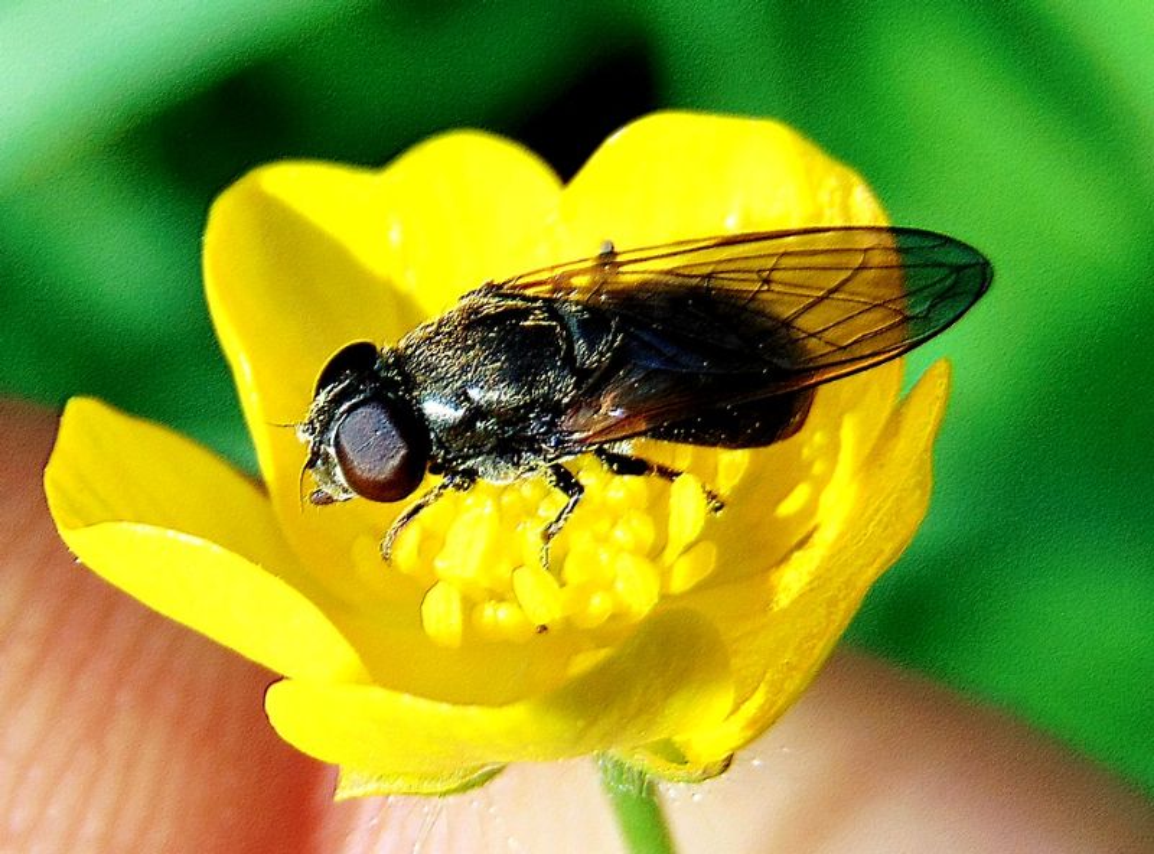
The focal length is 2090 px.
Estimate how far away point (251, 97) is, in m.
0.048
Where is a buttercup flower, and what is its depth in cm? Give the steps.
Pixel: (472, 569)
Edge pixels: (46, 482), (926, 482)
Span in pixels = 926 - 46 = 880 px
True span ~ 1.6 cm
Distance = focal length * true span / span in pixels = 2090 * 1.6 / 880 = 3.8 cm
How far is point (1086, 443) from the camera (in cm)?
4.6
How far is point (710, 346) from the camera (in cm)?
3.6
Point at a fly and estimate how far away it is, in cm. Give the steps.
Pixel: (629, 359)
Edge pixels: (306, 440), (987, 261)
Span in pixels = sqrt((987 - 306)**2 + (440 - 261)**2) = 704 px
True span ~ 1.2 cm
Distance = focal length * true span / span in pixels = 2090 * 1.2 / 704 = 3.6 cm
